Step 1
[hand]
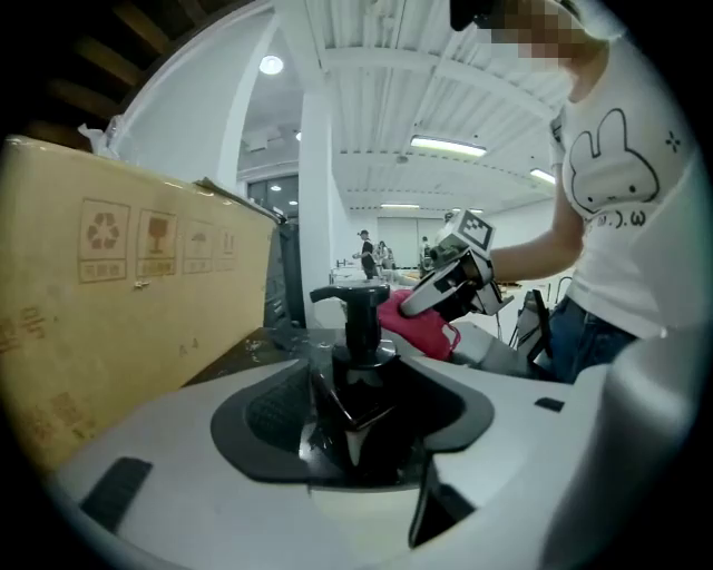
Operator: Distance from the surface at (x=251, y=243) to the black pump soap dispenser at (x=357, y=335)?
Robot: 313mm.
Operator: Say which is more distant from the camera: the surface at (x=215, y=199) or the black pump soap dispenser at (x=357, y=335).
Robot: The surface at (x=215, y=199).
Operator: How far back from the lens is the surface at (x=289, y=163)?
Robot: 3225mm.
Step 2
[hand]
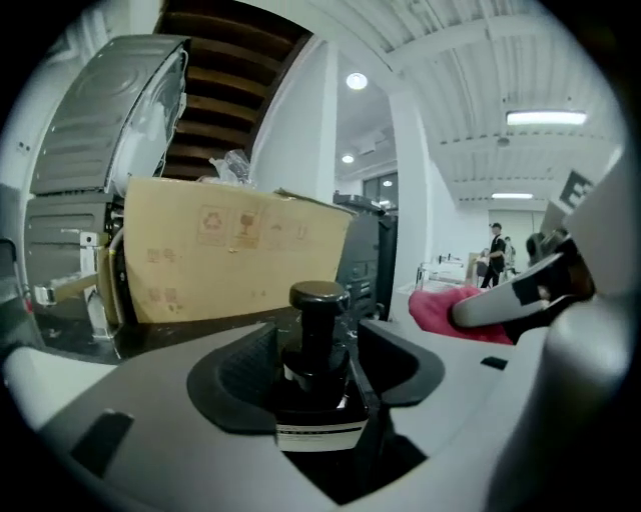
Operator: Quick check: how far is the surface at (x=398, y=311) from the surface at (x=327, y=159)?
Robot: 810mm.
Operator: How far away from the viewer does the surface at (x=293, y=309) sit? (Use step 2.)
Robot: 349mm.
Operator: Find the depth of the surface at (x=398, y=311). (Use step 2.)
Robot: 656mm.
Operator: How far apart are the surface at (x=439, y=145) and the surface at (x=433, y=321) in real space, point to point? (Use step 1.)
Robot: 2815mm.
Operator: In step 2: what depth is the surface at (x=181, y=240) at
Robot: 206mm.
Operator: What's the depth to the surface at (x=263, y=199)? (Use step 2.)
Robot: 272mm.
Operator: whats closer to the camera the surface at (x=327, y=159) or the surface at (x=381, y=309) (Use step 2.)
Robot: The surface at (x=327, y=159).
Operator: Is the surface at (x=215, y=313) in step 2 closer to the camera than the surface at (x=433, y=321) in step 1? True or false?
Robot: False.
